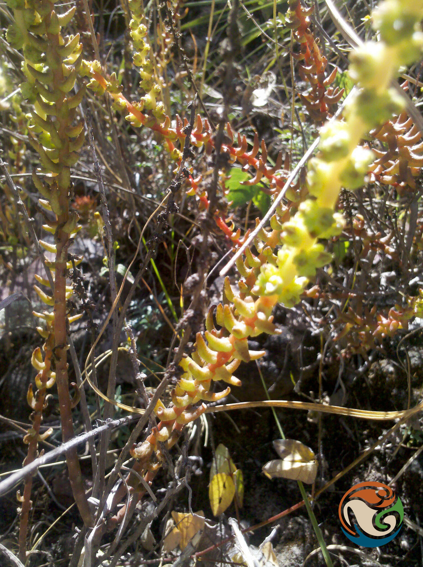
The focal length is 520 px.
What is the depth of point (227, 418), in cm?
23.1
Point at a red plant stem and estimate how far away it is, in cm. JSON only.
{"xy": [63, 371], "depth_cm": 15.9}
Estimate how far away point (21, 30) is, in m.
0.134
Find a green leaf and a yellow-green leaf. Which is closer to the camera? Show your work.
Green leaf: pixel (245, 191), depth ≈ 26.0 cm
Yellow-green leaf: pixel (292, 462), depth ≈ 20.1 cm
Comparison: 20.1 < 26.0
Closer to the camera: yellow-green leaf
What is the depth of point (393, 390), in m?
0.229
